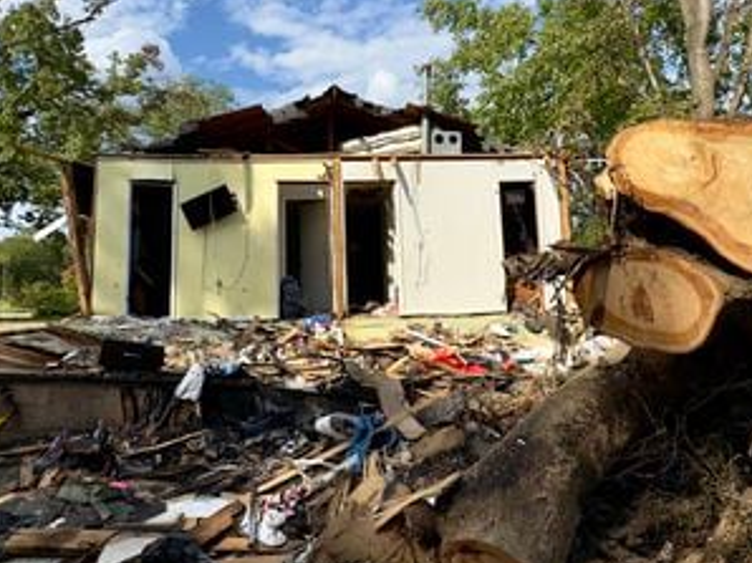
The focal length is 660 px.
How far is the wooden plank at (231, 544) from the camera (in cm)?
327.7
